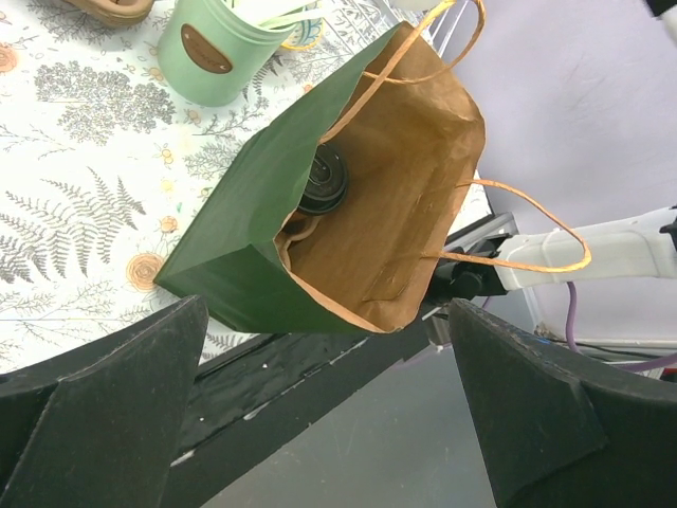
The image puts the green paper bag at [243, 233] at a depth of 25.8 centimeters.
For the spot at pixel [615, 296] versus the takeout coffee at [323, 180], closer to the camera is the takeout coffee at [323, 180].
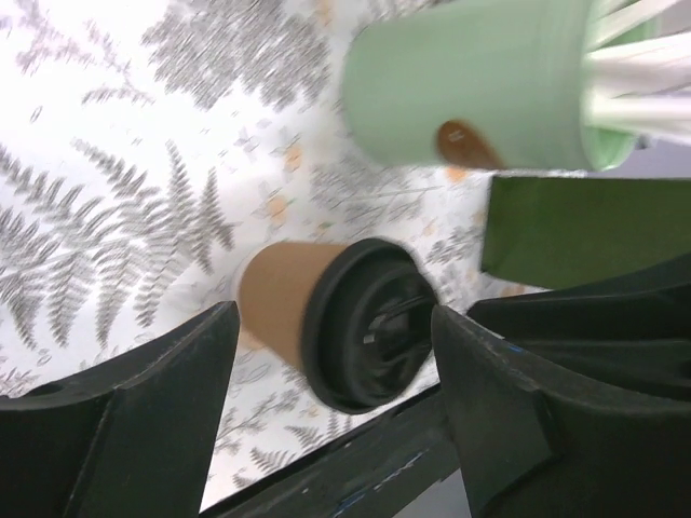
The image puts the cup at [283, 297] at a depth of 20.8 centimeters.
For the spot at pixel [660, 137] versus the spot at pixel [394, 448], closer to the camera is the spot at pixel [660, 137].
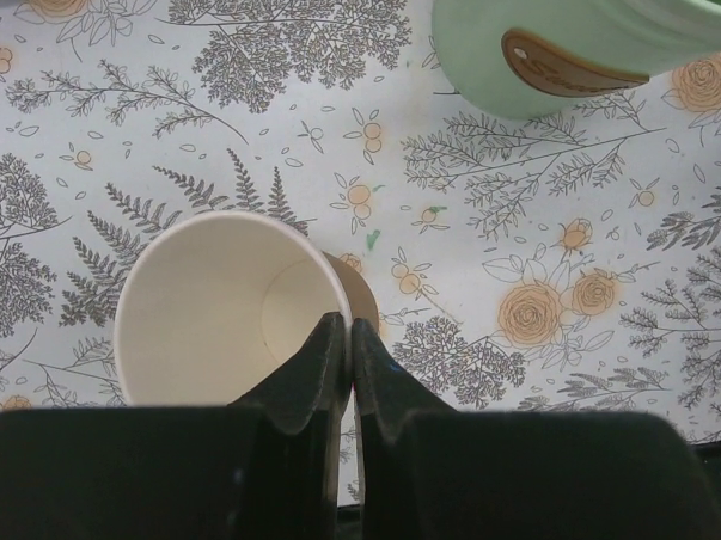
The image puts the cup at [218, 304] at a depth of 20.4 centimeters.
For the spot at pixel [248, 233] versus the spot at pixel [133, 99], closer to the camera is the spot at pixel [248, 233].
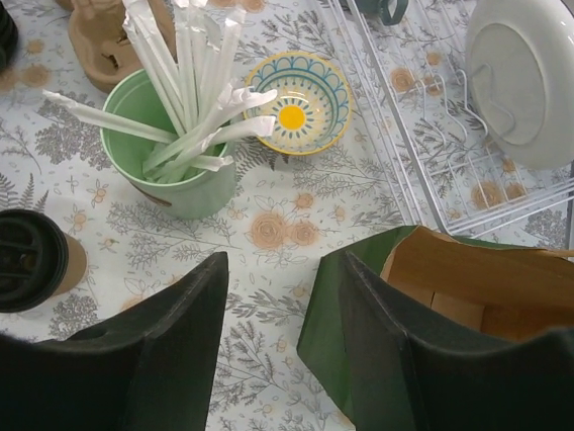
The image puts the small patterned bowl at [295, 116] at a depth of 48.2 centimeters.
